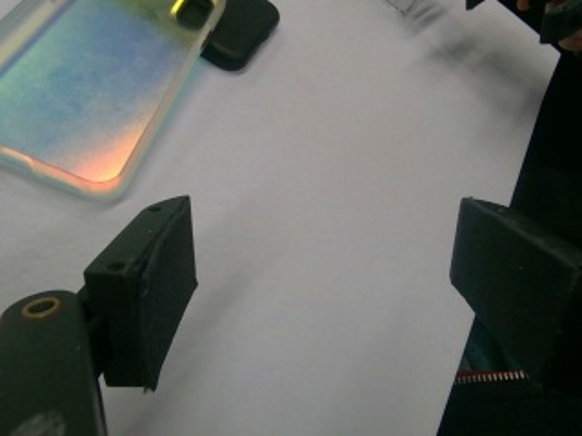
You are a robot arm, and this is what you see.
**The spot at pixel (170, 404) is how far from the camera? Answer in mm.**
126 millimeters

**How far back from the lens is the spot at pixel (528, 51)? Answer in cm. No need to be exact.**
46 centimeters

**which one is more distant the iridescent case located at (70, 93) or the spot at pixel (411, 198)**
The spot at pixel (411, 198)

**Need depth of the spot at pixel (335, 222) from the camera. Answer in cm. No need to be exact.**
20 centimeters

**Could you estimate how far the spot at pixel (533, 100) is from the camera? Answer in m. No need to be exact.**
0.39 meters

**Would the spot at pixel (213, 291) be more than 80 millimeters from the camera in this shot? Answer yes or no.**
Yes

